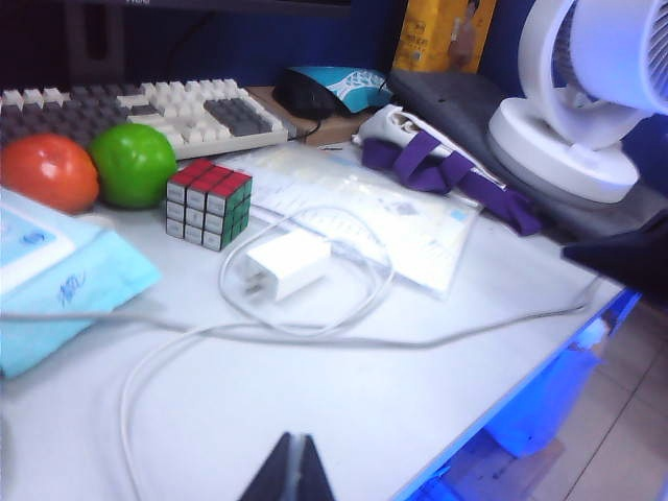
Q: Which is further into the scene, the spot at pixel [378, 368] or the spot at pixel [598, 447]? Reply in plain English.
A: The spot at pixel [598, 447] is the more distant one.
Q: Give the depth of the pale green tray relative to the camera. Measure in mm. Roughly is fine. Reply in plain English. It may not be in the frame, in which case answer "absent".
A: absent
